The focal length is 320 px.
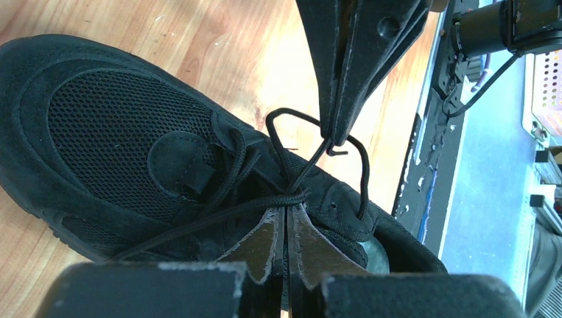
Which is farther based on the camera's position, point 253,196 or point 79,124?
point 253,196

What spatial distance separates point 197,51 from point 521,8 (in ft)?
1.255

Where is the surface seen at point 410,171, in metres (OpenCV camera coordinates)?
(0.160, 0.016, 0.387)

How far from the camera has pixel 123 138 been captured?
128mm

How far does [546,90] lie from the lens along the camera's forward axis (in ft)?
2.213

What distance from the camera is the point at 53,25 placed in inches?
6.69

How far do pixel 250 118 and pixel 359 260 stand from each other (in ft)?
0.446

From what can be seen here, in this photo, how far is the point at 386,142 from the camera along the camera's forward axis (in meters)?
0.355

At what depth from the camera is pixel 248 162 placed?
145 millimetres

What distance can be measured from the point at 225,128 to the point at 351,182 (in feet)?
0.649

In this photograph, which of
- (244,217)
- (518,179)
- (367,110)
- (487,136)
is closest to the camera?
(244,217)

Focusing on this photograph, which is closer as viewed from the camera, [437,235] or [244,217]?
[244,217]

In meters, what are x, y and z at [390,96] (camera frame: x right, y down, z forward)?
(0.125, -0.071, 0.360)

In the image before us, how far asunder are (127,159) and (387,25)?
113 mm

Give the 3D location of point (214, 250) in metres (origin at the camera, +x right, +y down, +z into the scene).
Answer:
(-0.031, 0.043, 0.150)

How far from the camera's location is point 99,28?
0.183 m

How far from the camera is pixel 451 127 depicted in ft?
1.461

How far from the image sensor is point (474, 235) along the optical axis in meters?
0.503

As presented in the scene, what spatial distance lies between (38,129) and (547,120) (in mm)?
907

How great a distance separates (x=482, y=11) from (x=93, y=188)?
491 millimetres

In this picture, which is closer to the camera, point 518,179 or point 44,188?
point 44,188

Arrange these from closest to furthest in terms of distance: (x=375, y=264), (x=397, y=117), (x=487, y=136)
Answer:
(x=375, y=264) < (x=397, y=117) < (x=487, y=136)

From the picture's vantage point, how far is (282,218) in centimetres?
11.5
